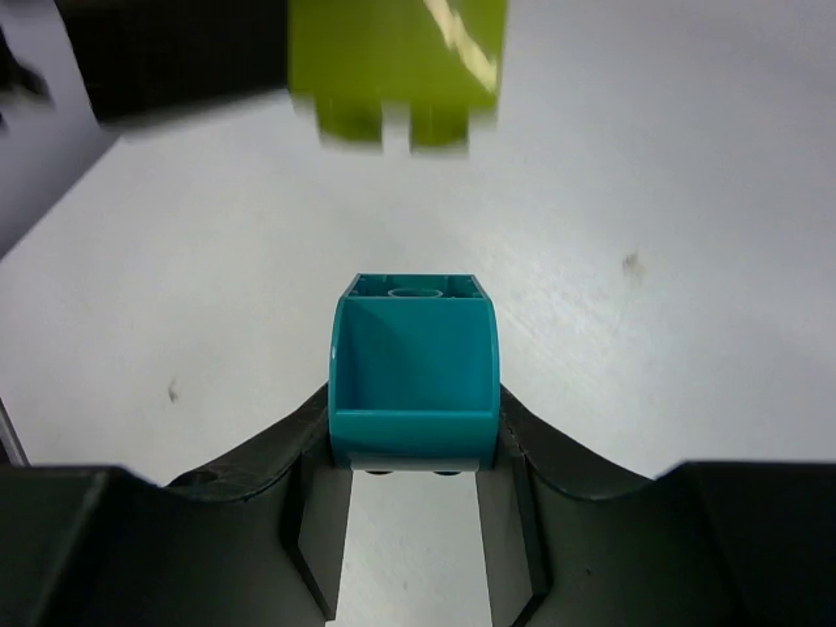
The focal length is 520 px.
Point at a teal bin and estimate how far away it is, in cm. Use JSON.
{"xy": [413, 378], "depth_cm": 10.5}
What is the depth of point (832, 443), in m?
0.270
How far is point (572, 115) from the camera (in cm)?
38.0
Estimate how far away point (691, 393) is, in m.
0.298
